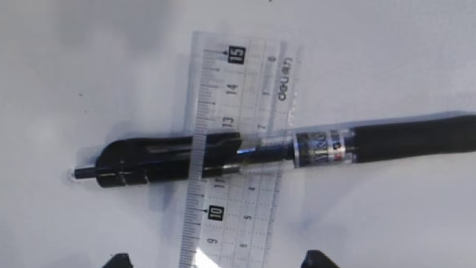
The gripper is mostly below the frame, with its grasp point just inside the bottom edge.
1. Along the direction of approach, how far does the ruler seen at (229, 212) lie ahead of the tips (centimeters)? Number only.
1.5
